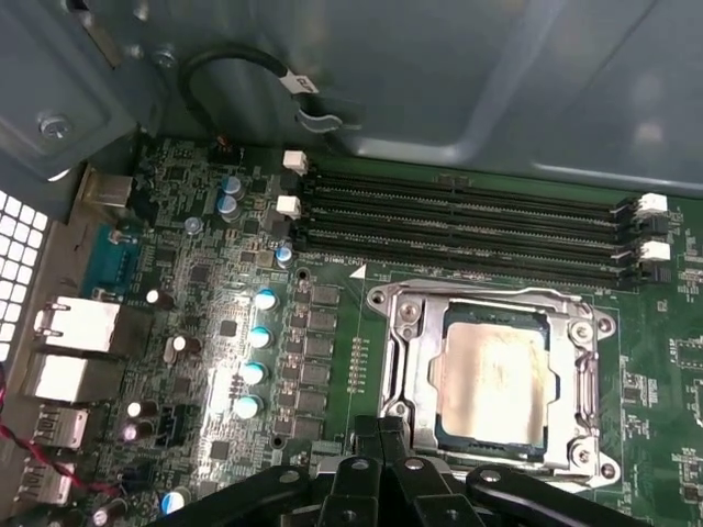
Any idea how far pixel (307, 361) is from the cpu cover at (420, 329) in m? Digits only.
0.046
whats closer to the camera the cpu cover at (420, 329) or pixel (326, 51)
pixel (326, 51)
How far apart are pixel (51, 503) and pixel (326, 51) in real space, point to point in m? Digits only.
0.179
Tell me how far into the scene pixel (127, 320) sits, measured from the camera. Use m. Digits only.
0.157
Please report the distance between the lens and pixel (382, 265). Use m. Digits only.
0.183
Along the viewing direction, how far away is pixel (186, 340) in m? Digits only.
0.164
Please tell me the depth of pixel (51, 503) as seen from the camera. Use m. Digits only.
0.147
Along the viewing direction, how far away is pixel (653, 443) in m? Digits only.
0.168
